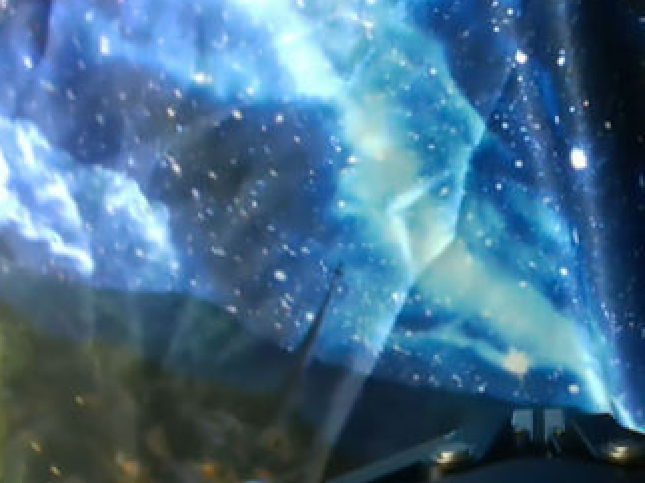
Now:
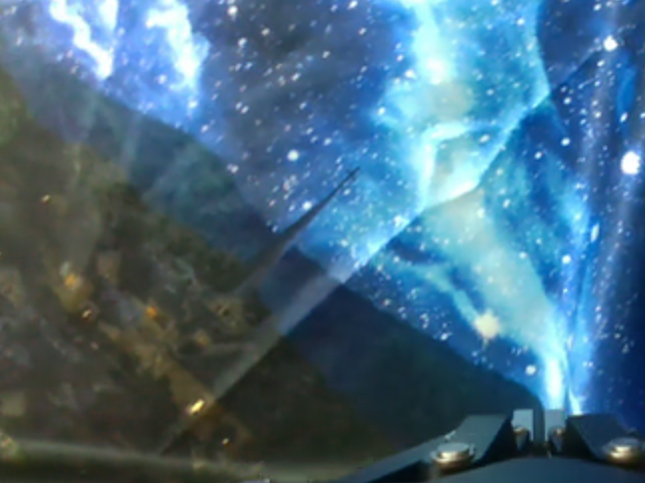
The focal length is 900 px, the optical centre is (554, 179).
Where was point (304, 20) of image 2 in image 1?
[242, 150]
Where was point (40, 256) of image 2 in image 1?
[94, 455]
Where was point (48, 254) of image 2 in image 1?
[100, 450]
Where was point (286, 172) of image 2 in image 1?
[279, 293]
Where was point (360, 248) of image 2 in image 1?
[373, 336]
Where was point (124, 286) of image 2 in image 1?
[177, 454]
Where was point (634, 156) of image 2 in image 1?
[578, 151]
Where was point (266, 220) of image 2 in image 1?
[279, 344]
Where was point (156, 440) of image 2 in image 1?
out of view
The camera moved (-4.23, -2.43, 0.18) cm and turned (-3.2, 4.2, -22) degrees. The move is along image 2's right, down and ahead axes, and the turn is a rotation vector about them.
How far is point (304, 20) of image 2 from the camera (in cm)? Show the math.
In image 1: (242, 150)
Lens distortion: small
Without the rotation = (242, 150) rotated by (3.2, -4.2, 22) degrees = (210, -33)
Disparity in x = 210 - 304 = -94 px
Pixels from centre = 210 - 554 = -344 px
Depth = (focal length * move right - pixels from centre * move ahead) / disparity = (900 * (-4.23) - (-344) * 0.18) / (-94) = (-3807 - (-61.92)) / (-94) = -3745.08 / (-94) = 39.8 cm
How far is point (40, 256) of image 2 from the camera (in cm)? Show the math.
In image 1: (94, 455)
Lens distortion: small
Without the rotation = (94, 455) rotated by (3.2, -4.2, 22) degrees = (-50, 203)
Disparity in x = -50 - 40 = -90 px
Pixels from centre = -50 - 554 = -604 px
Depth = (focal length * move right - pixels from centre * move ahead) / disparity = (900 * (-4.23) - (-604) * 0.18) / (-90) = (-3807 - (-108.72)) / (-90) = -3698.28 / (-90) = 41.1 cm
